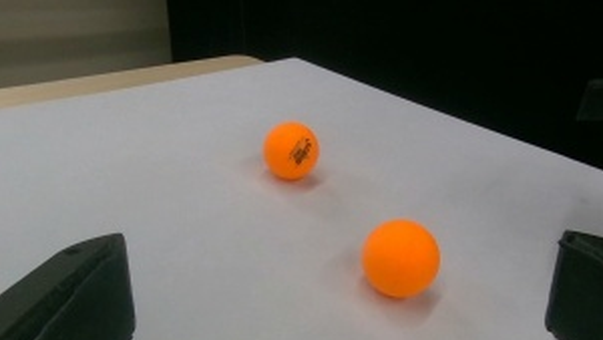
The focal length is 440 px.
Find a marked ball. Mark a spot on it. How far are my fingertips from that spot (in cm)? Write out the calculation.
Where the fingertips would meet: at (332, 250), depth ≈ 11.4 cm
Marked ball: at (290, 151), depth ≈ 29.6 cm
Forward = object depth - fingertip depth = 29.6 - 11.4 = 18.2 cm
Right of the fingertips ≈ -1.3 cm
Down from the fingertips ≈ -5.5 cm
Total distance = √(forward² + right² + down²) = √(18.2² + (-1.3)² + (-5.5)²) = 19.1 cm
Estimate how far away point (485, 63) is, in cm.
80.6
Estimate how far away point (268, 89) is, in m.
0.475
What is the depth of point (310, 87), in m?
0.498
